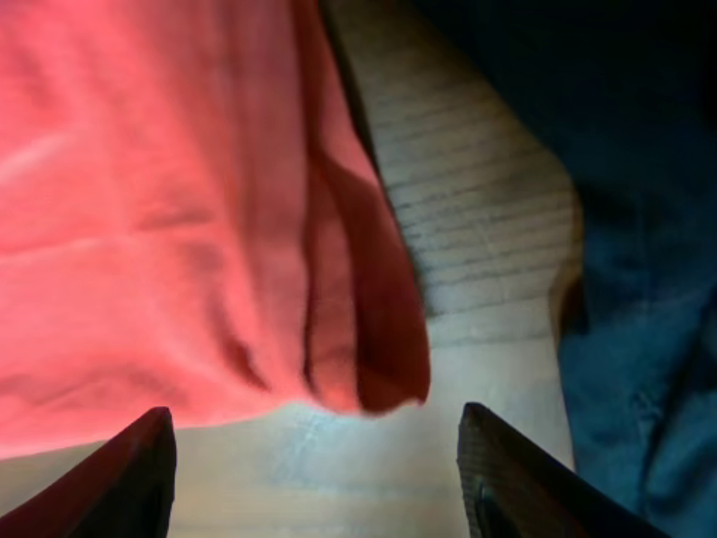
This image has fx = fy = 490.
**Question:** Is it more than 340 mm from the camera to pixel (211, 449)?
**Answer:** No

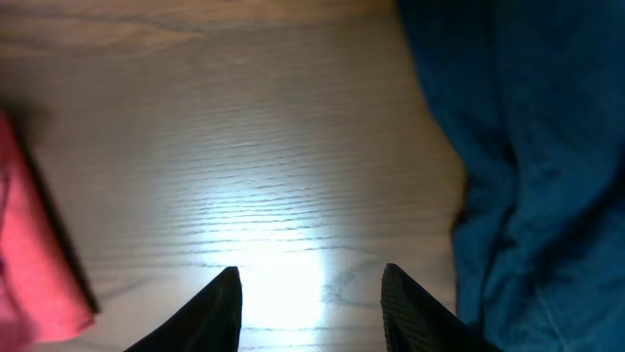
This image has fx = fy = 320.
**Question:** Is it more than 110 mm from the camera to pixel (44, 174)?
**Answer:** Yes

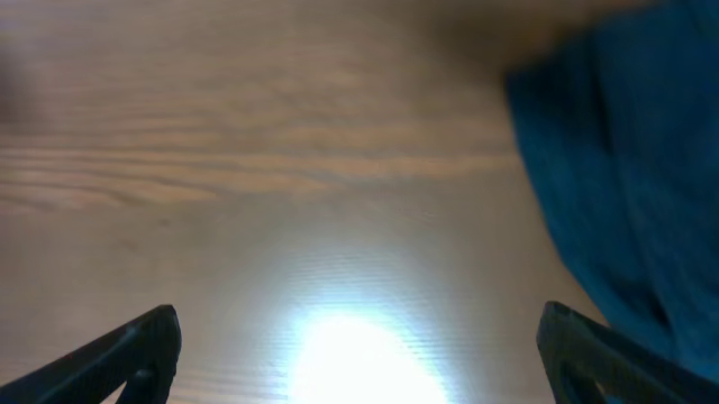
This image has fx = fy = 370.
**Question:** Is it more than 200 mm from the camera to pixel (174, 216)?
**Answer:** Yes

